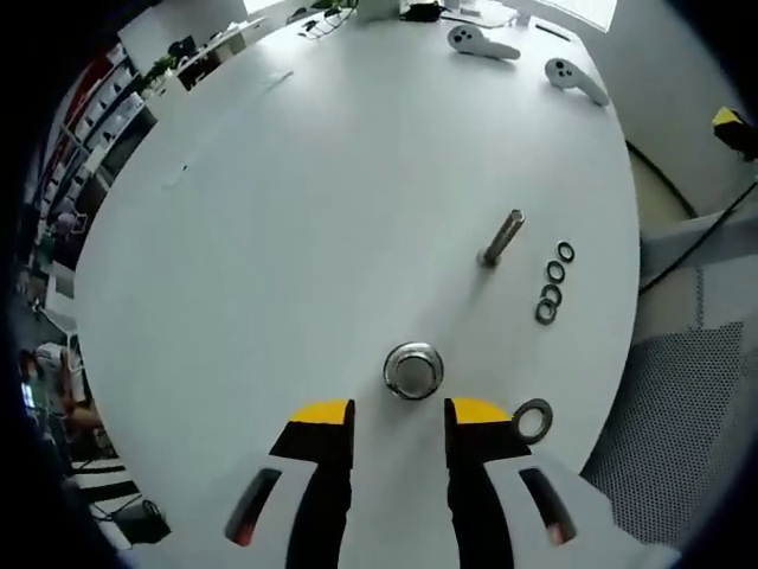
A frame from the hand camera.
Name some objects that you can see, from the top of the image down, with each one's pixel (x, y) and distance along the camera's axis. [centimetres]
metal ring: [565, 251], 17.6 cm
silver metal cylinder: [488, 257], 16.9 cm
metal ring: [551, 305], 16.4 cm
silver metal cylinder: [413, 371], 15.7 cm
metal ring: [541, 404], 14.6 cm

